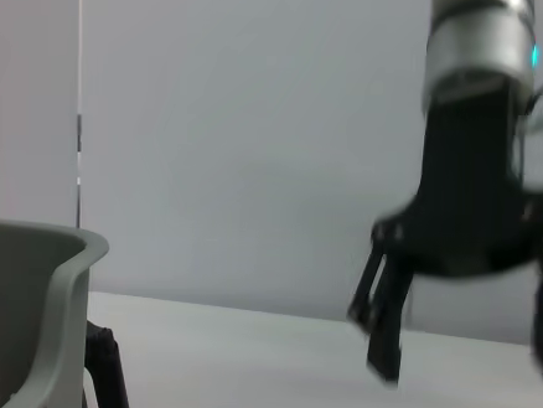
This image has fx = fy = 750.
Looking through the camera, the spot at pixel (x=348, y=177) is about 0.813 m away.
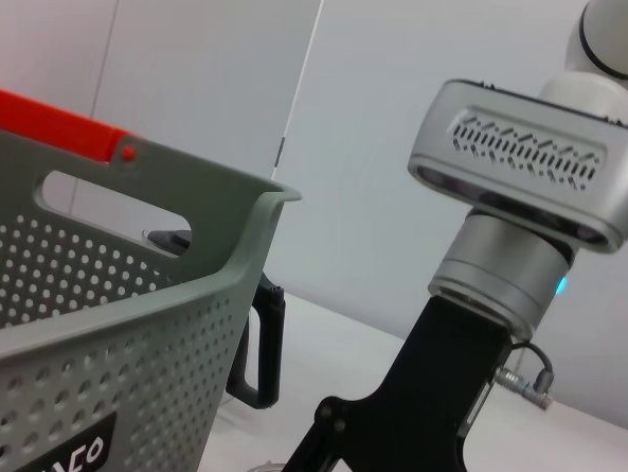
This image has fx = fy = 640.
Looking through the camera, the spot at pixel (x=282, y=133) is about 0.869 m away.
